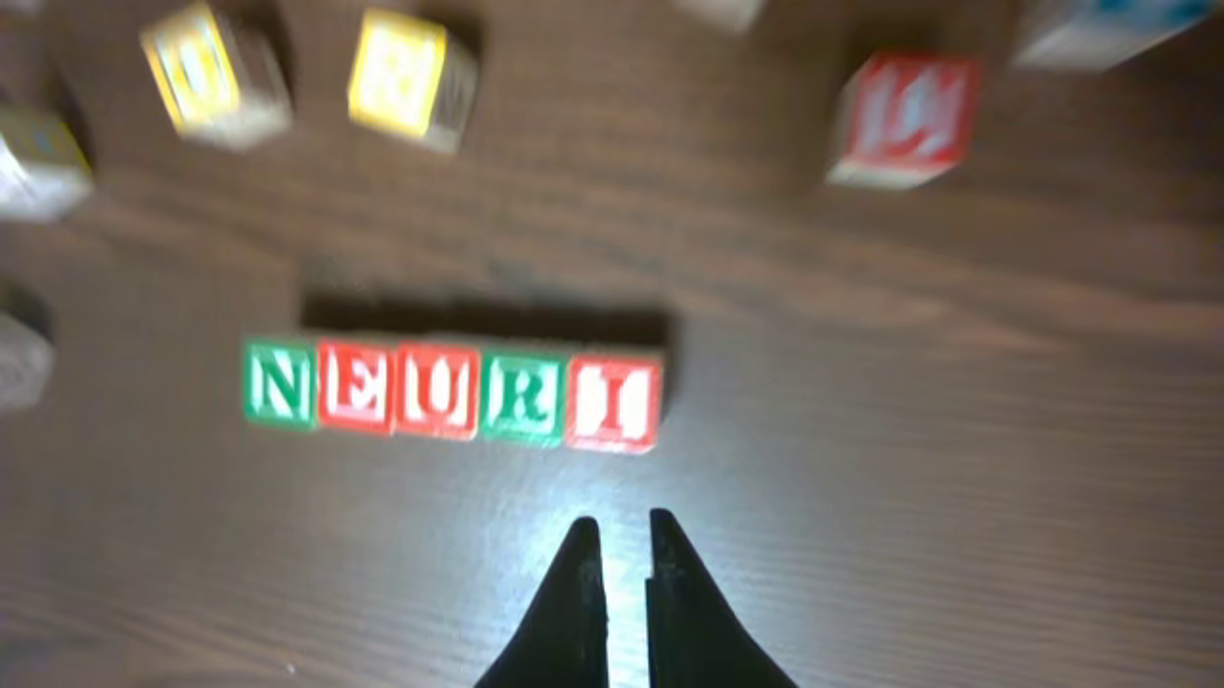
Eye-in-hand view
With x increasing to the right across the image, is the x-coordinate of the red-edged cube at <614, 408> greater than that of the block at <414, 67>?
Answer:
yes
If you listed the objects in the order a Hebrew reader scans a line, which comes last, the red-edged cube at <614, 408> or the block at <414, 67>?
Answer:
the block
